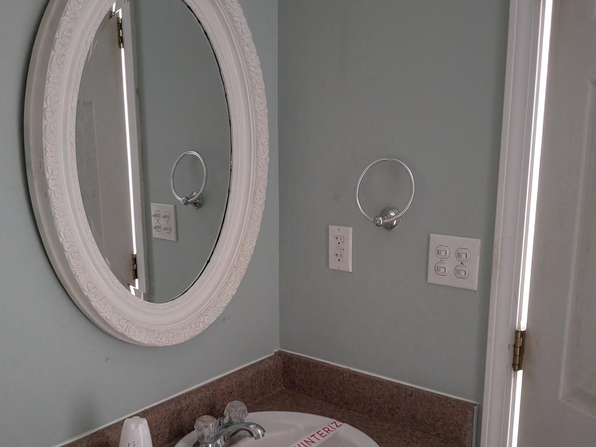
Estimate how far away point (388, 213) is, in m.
1.43
